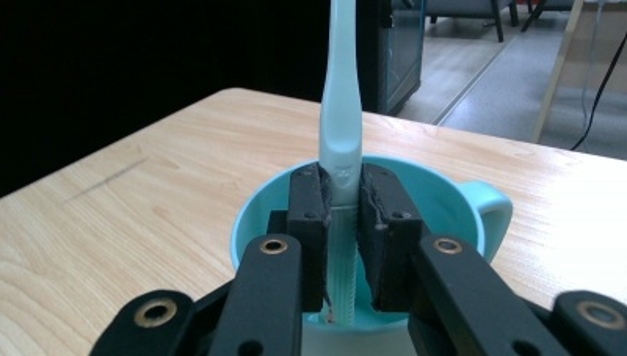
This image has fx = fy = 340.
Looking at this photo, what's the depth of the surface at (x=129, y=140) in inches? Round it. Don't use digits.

Sixteen inches.

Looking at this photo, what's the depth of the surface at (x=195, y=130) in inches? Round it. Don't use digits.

Seventeen inches.

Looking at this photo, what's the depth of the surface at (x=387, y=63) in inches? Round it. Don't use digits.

Fifty-eight inches.

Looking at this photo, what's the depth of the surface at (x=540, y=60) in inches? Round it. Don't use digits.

Ninety-two inches.

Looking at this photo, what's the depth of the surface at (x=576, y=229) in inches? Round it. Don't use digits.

Nine inches.

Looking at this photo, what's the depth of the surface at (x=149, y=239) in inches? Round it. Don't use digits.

Eleven inches.

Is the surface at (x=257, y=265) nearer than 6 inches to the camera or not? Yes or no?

Yes.

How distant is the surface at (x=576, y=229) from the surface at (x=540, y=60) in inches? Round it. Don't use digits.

One hundred five inches.

